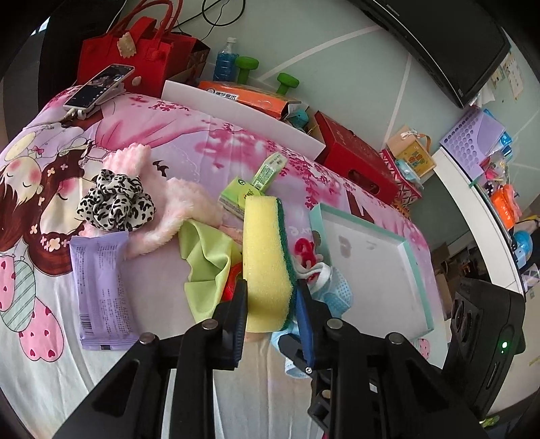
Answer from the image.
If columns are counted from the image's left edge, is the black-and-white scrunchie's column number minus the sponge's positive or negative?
negative

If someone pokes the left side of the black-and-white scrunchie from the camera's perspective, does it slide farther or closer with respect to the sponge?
closer

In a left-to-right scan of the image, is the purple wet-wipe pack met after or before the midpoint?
before

